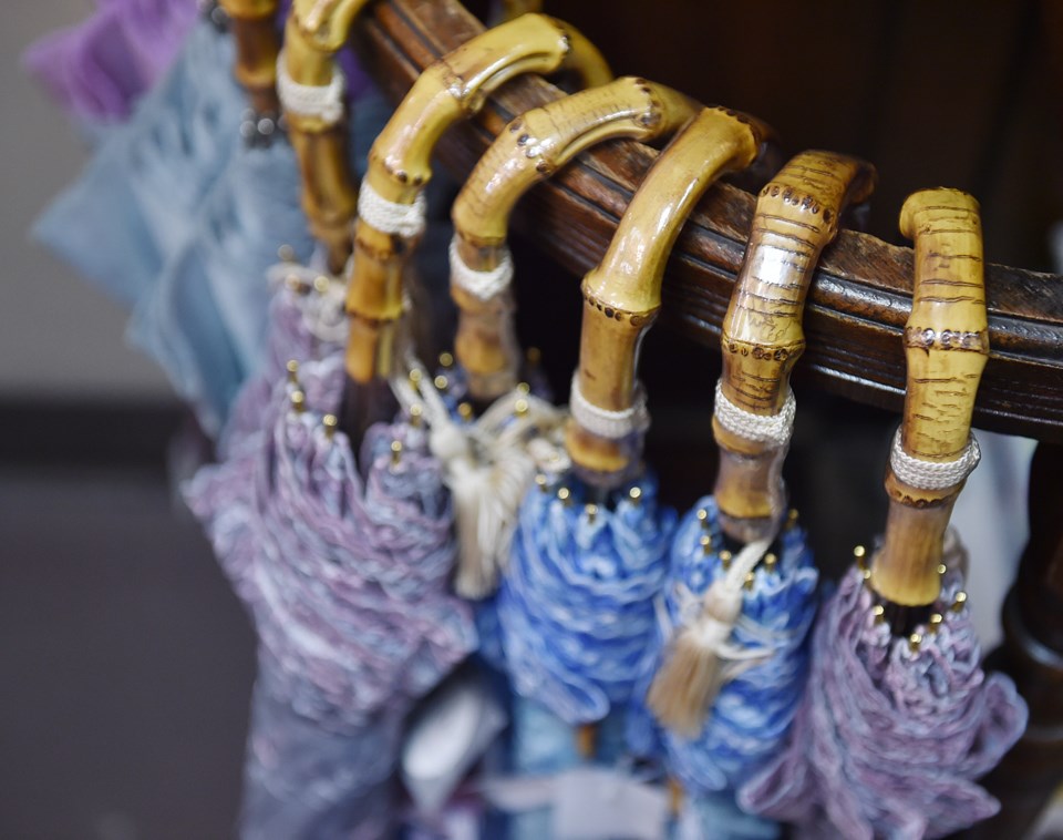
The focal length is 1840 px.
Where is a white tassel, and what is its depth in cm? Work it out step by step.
Location: (488, 475)
Edges: (482, 597), (499, 398)
Span in pixels = √((499 - 482)² + (597 - 398)²) = 200 px
Actual span ≈ 8.1 cm
Distance from the camera = focal length · actual span / span in pixels = 1840 · 8.1 / 200 = 74.5 cm
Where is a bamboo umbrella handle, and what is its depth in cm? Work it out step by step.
Location: (934, 391)
Edges: (910, 604), (957, 192)
Span in pixels = √((957 - 910)² + (604 - 192)²) = 415 px
Actual span ≈ 13.2 cm
Distance from the camera = focal length · actual span / span in pixels = 1840 · 13.2 / 415 = 58.5 cm
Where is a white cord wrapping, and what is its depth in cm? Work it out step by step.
Location: (932, 468)
Edges: (890, 468), (977, 465)
Span in pixels = √((977 - 890)² + (468 - 465)²) = 87 px
Actual span ≈ 2.8 cm
Distance from the camera = focal length · actual span / span in pixels = 1840 · 2.8 / 87 = 59.2 cm
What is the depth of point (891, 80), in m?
0.935
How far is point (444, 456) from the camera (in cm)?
72.8
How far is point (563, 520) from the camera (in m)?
0.700
